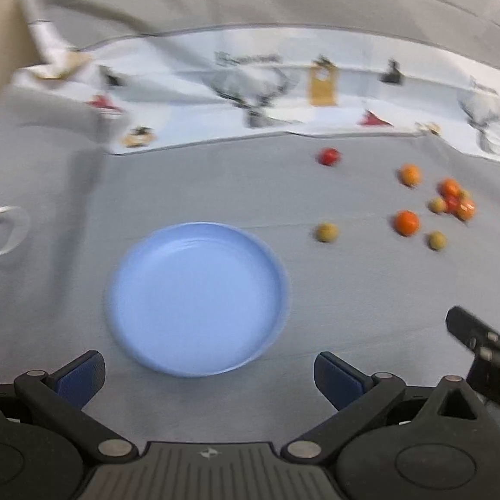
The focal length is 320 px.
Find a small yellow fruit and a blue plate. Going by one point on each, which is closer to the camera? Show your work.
Small yellow fruit: at (325, 232), depth ≈ 41.0 cm
Blue plate: at (200, 294), depth ≈ 37.3 cm
Compare the depths: 37.3 < 41.0
Closer to the camera: blue plate
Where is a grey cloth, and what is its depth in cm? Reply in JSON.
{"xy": [373, 296], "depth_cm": 36.7}
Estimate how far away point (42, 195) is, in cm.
33.4
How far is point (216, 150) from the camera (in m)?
0.530
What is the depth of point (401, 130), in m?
0.527
